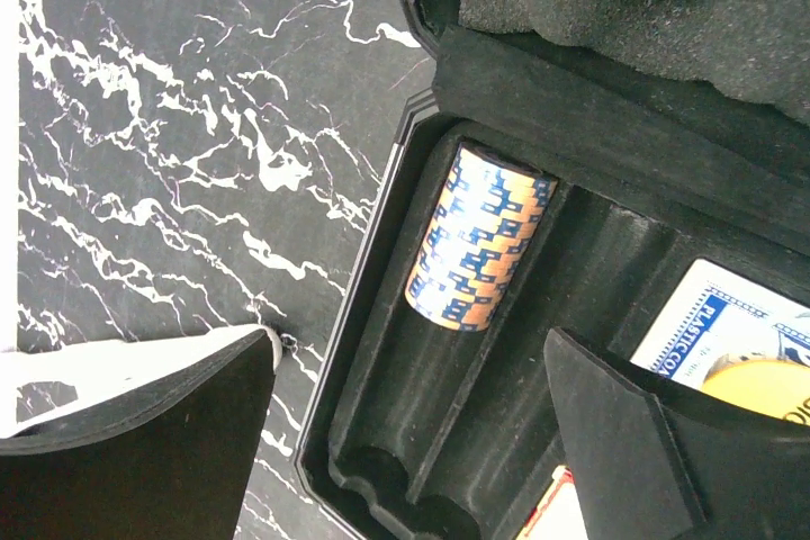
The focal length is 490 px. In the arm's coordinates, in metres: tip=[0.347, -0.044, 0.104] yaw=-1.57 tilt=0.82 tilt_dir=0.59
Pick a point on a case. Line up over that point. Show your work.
Case: at (695, 174)
Spot straight below the gripper: (474, 300)
Gap right in the picture ~ 0.071 m
Gap up in the picture ~ 0.048 m
Picture right, in the arm's axes = (cos(yaw), sin(yaw)) = (cos(-1.57), sin(-1.57)) = (0.001, -1.000)
Picture up, in the arm's axes = (-sin(yaw), cos(yaw)) = (1.000, 0.001)
Move = gap right * picture right + gap up * picture up = 0.071 * (0.001, -1.000) + 0.048 * (1.000, 0.001) = (0.048, -0.071) m
New position = tip + move = (0.347, -0.044) + (0.048, -0.071) = (0.395, -0.115) m
Length of the move = sqrt(0.048**2 + (-0.071)**2) = 0.086 m
Lined up to begin with (within 0.02 m)? 0.086 >= 0.02, so no
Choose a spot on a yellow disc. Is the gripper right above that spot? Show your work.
Yellow disc: at (779, 388)
Spot straight below the gripper: (474, 300)
Gap right in the picture ~ 0.100 m
Gap up in the picture ~ -0.017 m
Picture right, in the arm's axes = (cos(yaw), sin(yaw)) = (cos(-1.57), sin(-1.57)) = (0.001, -1.000)
Picture up, in the arm's axes = (-sin(yaw), cos(yaw)) = (1.000, 0.001)
Move = gap right * picture right + gap up * picture up = 0.100 * (0.001, -1.000) + (-0.017) * (1.000, 0.001) = (-0.017, -0.100) m
New position = tip + move = (0.347, -0.044) + (-0.017, -0.100) = (0.330, -0.144) m
Length of the move = sqrt((-0.017)**2 + (-0.100)**2) = 0.101 m
Lined up (within 0.02 m)? 0.101 >= 0.02, so no
